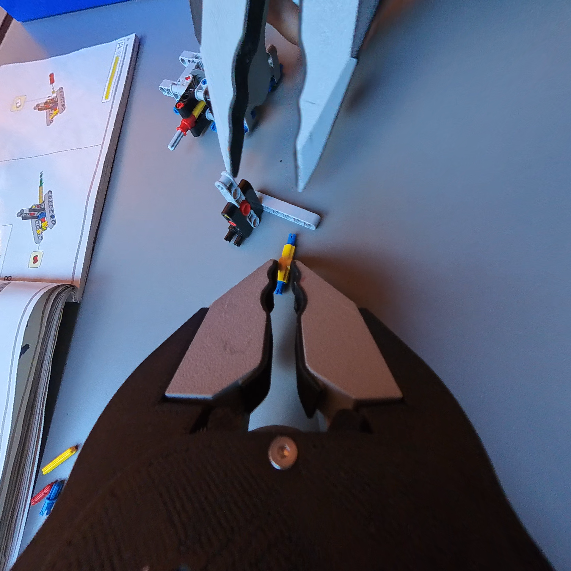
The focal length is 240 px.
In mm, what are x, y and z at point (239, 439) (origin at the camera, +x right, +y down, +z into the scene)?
(-10, 33, 52)

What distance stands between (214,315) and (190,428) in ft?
0.134

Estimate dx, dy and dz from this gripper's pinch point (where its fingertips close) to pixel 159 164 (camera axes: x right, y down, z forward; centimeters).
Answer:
(-10.5, -8.6, 4.8)

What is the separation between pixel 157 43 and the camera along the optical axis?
23.8 cm

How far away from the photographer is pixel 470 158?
0.147 m

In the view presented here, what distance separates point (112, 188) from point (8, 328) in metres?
0.126

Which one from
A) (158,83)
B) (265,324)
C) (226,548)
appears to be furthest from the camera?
(158,83)

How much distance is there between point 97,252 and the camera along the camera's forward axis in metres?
0.191

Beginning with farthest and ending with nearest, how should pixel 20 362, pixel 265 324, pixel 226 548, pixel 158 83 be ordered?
pixel 158 83 > pixel 20 362 > pixel 265 324 > pixel 226 548

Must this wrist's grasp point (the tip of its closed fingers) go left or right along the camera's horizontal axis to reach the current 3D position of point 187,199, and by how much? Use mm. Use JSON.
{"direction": "left", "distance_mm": 75}

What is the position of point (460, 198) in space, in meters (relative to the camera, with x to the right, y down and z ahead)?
(0.105, -0.052, 0.143)

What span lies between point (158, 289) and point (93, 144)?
159mm

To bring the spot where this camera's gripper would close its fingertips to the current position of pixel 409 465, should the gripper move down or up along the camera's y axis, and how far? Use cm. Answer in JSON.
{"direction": "down", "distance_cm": 5.1}

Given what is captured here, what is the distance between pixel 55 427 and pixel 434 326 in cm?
25.0

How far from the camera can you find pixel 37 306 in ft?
0.521

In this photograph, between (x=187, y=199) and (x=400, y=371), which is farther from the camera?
(x=187, y=199)

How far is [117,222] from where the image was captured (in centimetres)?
19.4

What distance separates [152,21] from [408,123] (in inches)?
11.36

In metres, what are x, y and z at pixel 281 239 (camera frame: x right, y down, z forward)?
(-0.003, -0.031, 0.161)

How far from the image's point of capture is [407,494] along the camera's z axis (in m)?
0.044

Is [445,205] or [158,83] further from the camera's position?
[158,83]

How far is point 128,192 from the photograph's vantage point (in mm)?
199

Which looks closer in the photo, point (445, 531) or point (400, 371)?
point (445, 531)

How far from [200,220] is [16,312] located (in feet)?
0.441

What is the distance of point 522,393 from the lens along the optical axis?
0.379 feet

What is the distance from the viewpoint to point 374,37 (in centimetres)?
18.4

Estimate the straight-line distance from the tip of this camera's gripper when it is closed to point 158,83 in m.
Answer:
0.222
